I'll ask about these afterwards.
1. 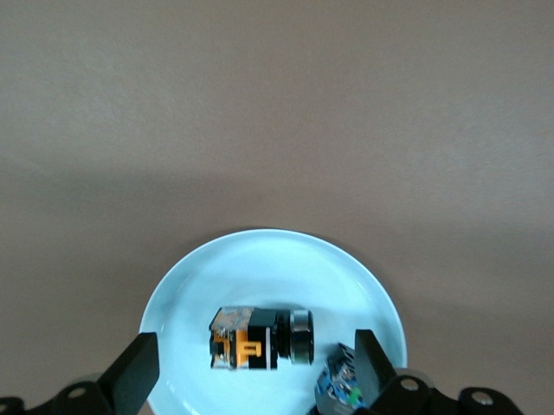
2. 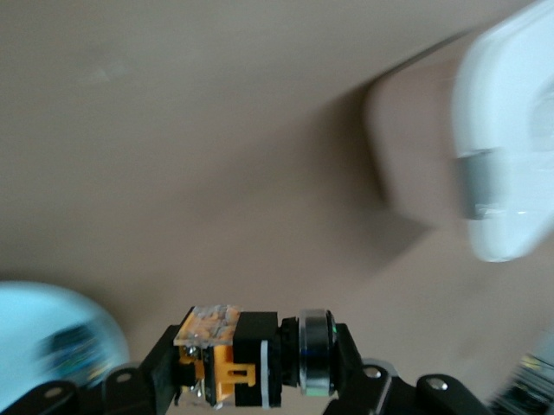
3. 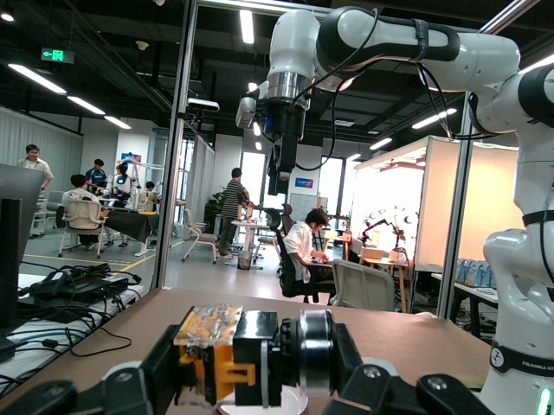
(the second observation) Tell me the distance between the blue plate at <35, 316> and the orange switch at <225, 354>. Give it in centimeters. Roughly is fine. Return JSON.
{"answer_cm": 23}

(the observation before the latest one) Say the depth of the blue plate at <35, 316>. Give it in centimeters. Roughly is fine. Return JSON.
{"answer_cm": 27}

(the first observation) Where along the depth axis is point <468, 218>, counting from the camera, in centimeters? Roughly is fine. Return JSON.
{"answer_cm": 23}

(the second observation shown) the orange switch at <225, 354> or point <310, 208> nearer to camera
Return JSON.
{"answer": "orange switch at <225, 354>"}

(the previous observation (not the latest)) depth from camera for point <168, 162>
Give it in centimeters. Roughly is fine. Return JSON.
{"answer_cm": 31}

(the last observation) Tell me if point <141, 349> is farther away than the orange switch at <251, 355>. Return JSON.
{"answer": true}

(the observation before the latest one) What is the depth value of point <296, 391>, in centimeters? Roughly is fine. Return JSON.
{"answer_cm": 44}

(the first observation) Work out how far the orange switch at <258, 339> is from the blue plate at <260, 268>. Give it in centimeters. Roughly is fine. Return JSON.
{"answer_cm": 5}

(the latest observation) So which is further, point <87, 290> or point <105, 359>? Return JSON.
{"answer": "point <87, 290>"}

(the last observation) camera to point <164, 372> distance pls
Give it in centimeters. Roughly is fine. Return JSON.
{"answer_cm": 13}

